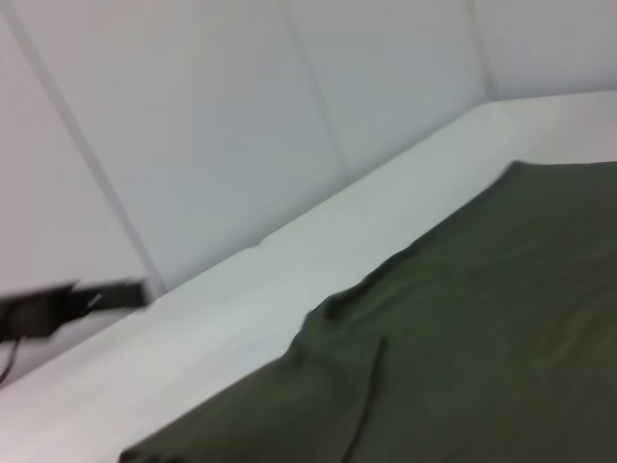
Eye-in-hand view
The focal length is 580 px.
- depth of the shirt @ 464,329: 50.8 cm
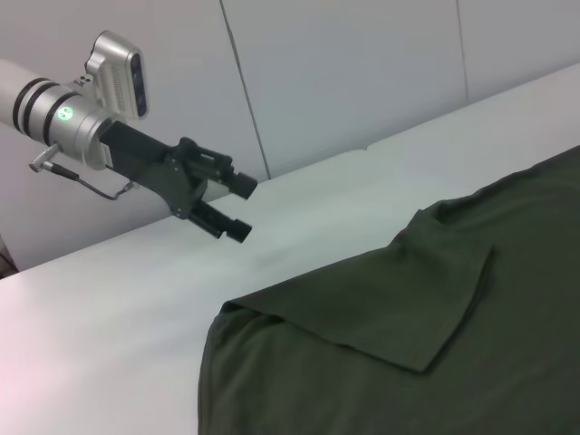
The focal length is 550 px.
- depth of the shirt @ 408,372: 38.6 cm
